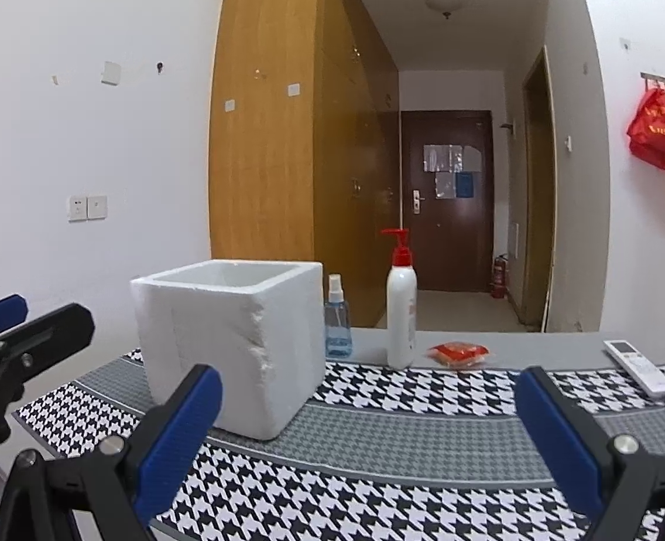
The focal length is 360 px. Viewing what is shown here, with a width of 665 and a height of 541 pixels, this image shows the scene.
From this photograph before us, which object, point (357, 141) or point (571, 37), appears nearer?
point (571, 37)

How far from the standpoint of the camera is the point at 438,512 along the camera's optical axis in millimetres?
229

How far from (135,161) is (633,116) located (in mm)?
2051

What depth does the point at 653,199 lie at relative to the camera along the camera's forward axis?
3.239 feet

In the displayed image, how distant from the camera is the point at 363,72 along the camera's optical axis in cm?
226.2

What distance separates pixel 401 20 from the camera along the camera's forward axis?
244.5 cm

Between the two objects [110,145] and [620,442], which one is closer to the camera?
[620,442]

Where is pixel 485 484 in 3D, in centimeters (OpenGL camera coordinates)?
(12.8, -18.8, -25.1)

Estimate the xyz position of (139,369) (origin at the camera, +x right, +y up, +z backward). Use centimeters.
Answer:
(-31.2, -15.7, -50.1)

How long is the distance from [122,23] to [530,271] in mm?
3107

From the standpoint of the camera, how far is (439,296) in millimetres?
3724

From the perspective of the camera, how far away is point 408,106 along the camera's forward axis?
146.85 inches

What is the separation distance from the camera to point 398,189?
12.625 ft

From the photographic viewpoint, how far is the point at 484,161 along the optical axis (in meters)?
3.55

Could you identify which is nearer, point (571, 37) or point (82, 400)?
point (82, 400)

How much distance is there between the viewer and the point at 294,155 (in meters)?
1.59

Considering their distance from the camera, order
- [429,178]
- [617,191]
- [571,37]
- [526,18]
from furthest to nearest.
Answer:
[429,178]
[526,18]
[571,37]
[617,191]

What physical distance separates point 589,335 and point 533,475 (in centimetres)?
42.5

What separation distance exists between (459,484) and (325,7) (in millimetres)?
2031

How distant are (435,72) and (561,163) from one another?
2.52 m

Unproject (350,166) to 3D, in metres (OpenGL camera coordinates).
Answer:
(0.102, 0.631, -2.113)

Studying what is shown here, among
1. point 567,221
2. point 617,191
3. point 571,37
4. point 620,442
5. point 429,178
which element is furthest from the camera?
point 429,178

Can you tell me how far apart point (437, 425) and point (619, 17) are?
1.75 m
